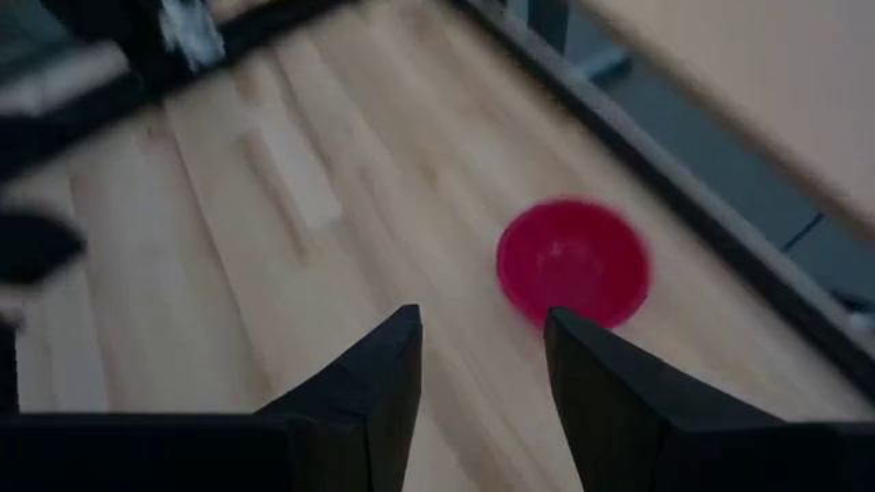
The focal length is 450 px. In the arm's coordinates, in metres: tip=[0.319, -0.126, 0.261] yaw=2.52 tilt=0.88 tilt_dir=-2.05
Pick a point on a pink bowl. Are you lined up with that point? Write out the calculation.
Pink bowl: pixel (573, 263)
Going straight down, the gripper lands at: (513, 437)
Gap right in the image ≈ 0.061 m
Gap up in the image ≈ 0.135 m
Image right, in the arm's axes = (cos(yaw), sin(yaw)) = (cos(2.52), sin(2.52)) = (-0.813, 0.582)
Image up, in the arm's axes = (-sin(yaw), cos(yaw)) = (-0.582, -0.813)
Move = gap right × image right + gap up × image up = 0.061 × (-0.813, 0.582) + 0.135 × (-0.582, -0.813) = (-0.128, -0.074) m
New position = tip + move = (0.319, -0.126) + (-0.128, -0.074) = (0.191, -0.200) m
Length of the move = √((-0.128)² + (-0.074)²) = 0.148 m
Lined up (within 0.02 m)? 0.148 ≥ 0.02, so no
